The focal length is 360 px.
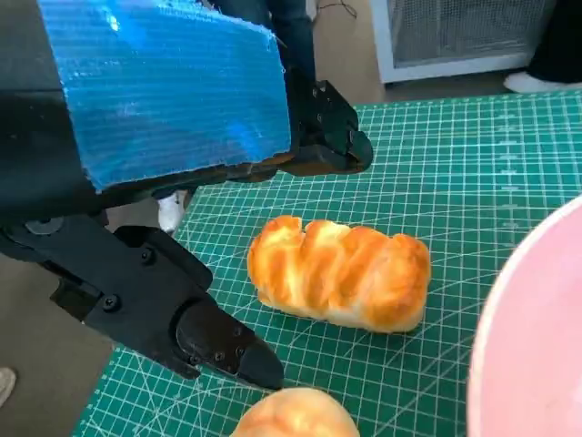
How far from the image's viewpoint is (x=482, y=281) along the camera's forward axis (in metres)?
0.21

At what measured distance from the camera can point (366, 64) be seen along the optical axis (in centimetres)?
151.4

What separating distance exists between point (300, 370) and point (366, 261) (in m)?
0.08

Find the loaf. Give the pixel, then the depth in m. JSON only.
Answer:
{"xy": [341, 274], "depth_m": 0.197}

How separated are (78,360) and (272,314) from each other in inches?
49.22

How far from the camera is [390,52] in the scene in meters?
1.28

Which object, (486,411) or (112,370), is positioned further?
(112,370)

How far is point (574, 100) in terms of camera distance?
0.27 meters

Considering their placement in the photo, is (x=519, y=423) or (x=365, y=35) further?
(x=365, y=35)

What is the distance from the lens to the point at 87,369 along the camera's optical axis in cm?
116.4

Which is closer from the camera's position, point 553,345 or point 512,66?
point 553,345

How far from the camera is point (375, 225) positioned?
0.26m

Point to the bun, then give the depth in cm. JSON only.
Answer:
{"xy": [296, 420], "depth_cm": 16.3}

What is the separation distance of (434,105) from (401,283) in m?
0.20

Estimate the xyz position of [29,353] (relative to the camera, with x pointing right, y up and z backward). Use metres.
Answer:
(-0.934, -0.476, -1.267)

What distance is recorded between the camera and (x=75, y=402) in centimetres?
111.0

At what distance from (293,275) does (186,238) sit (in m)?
0.14

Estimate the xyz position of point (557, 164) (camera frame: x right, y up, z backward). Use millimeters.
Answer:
(184, 39, -242)

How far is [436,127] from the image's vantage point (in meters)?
0.30
